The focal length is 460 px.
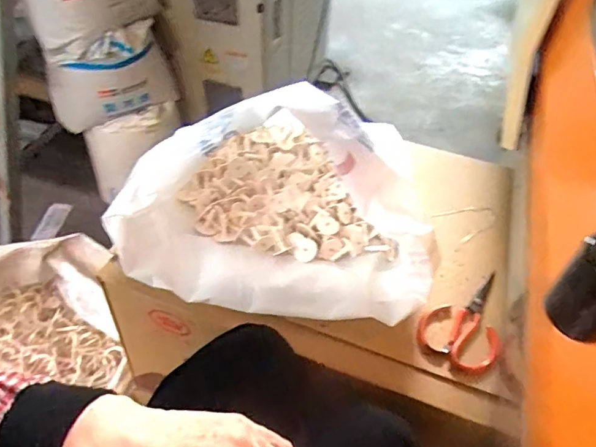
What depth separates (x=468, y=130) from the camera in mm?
1904

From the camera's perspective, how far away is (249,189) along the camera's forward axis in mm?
750

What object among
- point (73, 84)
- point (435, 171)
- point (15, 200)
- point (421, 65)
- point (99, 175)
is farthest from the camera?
point (421, 65)

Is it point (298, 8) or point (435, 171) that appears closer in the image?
point (435, 171)

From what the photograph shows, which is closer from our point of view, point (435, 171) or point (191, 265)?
point (191, 265)

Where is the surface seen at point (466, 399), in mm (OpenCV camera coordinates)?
(217, 226, 580)

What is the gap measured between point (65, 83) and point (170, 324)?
817 mm

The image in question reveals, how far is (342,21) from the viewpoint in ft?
6.38

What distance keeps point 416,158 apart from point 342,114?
0.32 metres

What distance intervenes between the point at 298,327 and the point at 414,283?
0.17 m

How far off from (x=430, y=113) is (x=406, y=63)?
239mm

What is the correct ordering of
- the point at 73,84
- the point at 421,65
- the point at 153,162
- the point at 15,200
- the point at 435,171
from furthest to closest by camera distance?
the point at 421,65
the point at 15,200
the point at 73,84
the point at 435,171
the point at 153,162

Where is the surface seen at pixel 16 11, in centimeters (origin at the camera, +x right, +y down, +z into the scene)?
(-56.7, -42.8, 93.5)

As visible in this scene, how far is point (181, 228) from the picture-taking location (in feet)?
2.29

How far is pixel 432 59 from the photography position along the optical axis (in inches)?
77.02

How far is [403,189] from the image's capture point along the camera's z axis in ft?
1.87

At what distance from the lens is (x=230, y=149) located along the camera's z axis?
0.80 meters

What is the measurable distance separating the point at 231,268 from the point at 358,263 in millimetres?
194

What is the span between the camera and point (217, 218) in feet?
2.36

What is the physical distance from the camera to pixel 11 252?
926 millimetres

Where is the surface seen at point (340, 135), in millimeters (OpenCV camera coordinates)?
(49, -101, 528)

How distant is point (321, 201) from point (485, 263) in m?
0.28

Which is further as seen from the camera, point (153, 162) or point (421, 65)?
point (421, 65)
